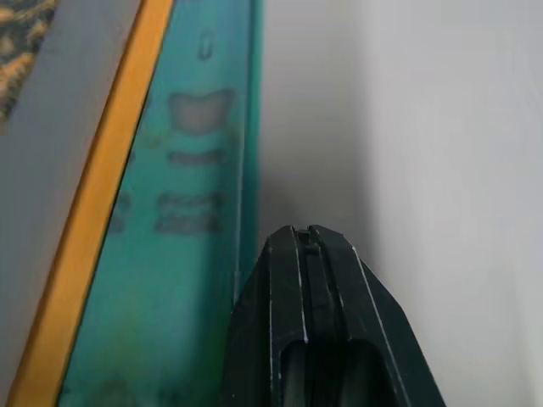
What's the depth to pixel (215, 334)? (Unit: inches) 3.2 inches or so.
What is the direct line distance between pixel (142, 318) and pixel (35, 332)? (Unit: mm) Roughly 25 millimeters.
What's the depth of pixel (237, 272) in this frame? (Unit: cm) The camera is 8.5 centimeters from pixel (237, 272).
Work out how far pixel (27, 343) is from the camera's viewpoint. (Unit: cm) Roughly 7.7 centimeters.
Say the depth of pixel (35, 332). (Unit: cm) Maybe 7.9 centimeters.
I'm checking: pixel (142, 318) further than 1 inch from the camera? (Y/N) Y
